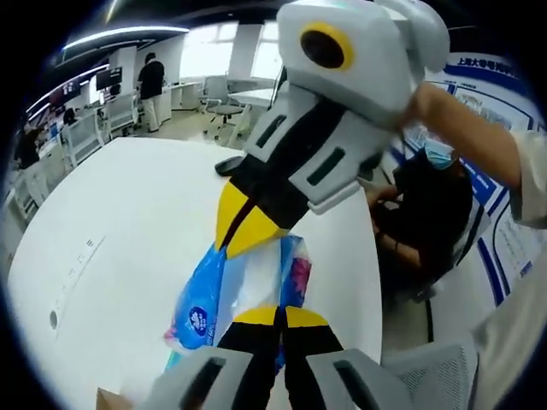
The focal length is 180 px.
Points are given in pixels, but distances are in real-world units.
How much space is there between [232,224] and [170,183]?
0.385m

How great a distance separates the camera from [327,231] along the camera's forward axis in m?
0.375

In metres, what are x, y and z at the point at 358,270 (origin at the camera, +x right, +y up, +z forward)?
(0.148, -0.092, 0.319)

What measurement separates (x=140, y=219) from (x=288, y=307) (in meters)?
0.360

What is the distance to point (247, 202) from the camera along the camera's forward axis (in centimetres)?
10.5

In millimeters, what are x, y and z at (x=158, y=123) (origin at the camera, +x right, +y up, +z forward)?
(-2240, 1806, 2320)

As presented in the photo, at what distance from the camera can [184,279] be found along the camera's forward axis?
9.50 inches

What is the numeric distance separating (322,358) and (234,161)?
48.9 centimetres

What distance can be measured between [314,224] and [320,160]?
29.6cm

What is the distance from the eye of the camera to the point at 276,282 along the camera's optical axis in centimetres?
11.7

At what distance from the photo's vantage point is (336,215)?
41.5cm

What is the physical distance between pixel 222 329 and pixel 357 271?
0.285 m

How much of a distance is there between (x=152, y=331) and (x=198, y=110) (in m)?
4.404

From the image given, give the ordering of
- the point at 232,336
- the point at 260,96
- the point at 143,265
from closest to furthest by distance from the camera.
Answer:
the point at 232,336 → the point at 143,265 → the point at 260,96

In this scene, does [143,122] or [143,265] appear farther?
[143,122]

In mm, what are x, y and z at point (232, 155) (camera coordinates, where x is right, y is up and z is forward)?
(-157, 214, 524)

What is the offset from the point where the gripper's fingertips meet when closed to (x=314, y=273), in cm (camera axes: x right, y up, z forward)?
(5.9, -3.7, 17.4)

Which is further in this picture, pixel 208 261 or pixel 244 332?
pixel 208 261

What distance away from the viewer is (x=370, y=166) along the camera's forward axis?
9.1cm

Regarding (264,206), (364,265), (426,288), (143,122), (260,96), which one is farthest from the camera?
(143,122)

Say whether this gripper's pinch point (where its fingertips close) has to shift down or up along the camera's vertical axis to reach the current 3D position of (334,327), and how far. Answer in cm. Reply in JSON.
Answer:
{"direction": "down", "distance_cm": 11.1}

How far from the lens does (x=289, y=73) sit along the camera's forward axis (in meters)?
0.081

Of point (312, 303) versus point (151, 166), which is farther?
point (151, 166)

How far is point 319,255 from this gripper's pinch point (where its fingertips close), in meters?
0.214

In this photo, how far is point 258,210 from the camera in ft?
0.333

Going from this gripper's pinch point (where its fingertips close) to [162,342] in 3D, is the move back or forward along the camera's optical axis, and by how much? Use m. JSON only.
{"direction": "forward", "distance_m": 0.042}

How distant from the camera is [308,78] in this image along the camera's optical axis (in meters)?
0.075
